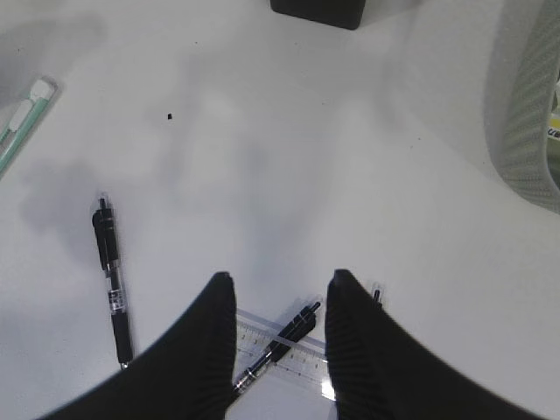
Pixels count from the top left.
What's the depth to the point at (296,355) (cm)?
It's about 34.0 cm away.
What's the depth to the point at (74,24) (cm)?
It's about 37.0 cm away.
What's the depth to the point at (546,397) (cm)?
It's about 32.5 cm away.
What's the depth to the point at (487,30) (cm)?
It's about 34.0 cm away.
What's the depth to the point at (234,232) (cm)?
It's about 35.1 cm away.
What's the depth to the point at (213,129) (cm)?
It's about 35.7 cm away.
